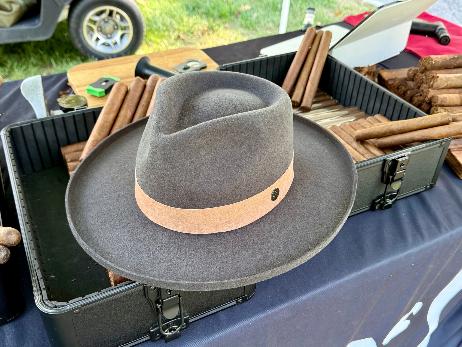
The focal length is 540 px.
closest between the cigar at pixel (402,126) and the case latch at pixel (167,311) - The case latch.
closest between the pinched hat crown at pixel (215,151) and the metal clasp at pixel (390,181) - The pinched hat crown.
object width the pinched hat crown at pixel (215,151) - 191 millimetres.
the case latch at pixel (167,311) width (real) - 43 millimetres.
